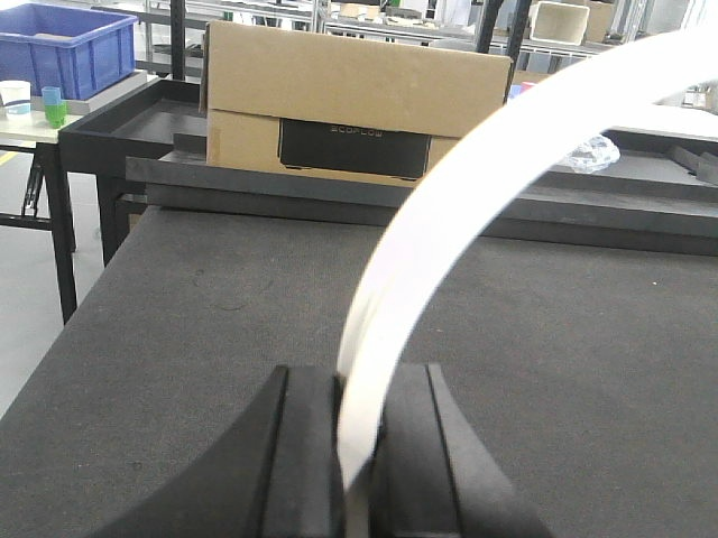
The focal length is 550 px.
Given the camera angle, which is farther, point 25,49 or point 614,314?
point 25,49

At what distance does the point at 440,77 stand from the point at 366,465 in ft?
2.813

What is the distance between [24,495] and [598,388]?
551mm

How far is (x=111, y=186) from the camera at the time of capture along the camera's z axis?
3.965 feet

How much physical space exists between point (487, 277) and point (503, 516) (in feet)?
2.543

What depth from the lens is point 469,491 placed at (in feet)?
0.242

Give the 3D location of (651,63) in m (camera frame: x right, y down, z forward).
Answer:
(0.046, -0.027, 0.083)

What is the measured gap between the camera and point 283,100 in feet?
2.850

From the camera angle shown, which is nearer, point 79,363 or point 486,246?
point 79,363

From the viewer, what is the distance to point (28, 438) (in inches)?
18.04

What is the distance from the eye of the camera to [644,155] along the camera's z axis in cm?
150.4

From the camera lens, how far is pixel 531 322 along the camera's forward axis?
28.56 inches

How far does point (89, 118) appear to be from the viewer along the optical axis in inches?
47.10

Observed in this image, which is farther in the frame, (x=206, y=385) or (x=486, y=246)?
(x=486, y=246)

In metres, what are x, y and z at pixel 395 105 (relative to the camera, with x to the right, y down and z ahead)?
(0.081, -0.222, 0.889)

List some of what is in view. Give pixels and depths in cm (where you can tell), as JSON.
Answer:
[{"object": "cardboard box", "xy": [347, 105], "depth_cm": 88.3}, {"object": "blue bin", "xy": [68, 45]}, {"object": "thin flat white strip", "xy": [450, 213], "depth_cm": 8.5}]

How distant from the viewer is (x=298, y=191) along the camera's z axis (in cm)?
89.4

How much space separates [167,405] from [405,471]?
482 millimetres
